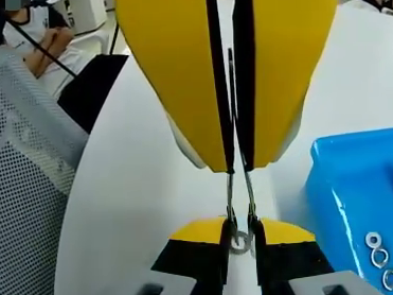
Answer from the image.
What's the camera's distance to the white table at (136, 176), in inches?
8.3

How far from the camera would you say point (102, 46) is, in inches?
35.8

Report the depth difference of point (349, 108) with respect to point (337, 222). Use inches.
4.5

